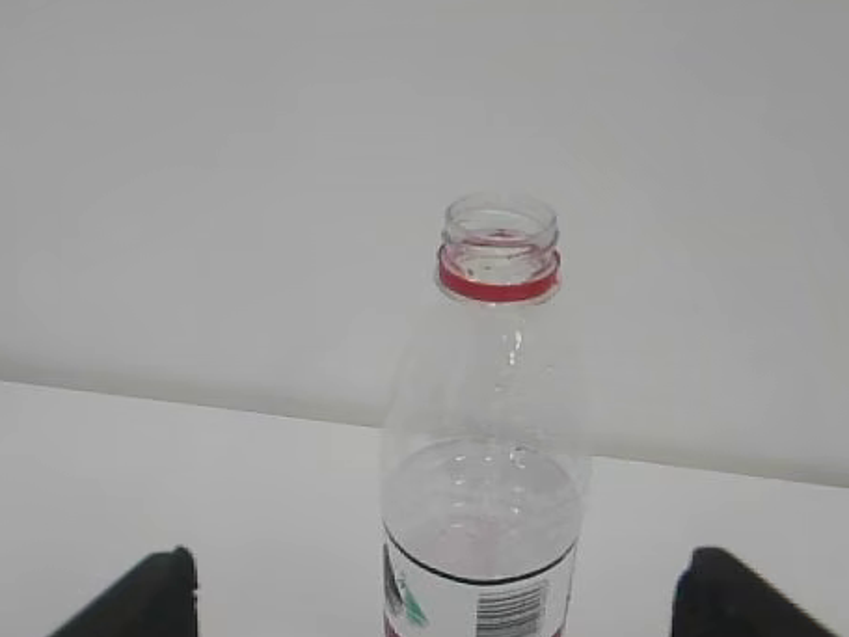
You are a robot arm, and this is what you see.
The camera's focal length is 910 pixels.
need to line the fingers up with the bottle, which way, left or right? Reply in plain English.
To bring the tool in line with the bottle, nudge it right.
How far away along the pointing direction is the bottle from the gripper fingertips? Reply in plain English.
Ignoring sideways offset, the bottle is ahead of the fingertips along the gripper's pointing direction by 4.8 inches.
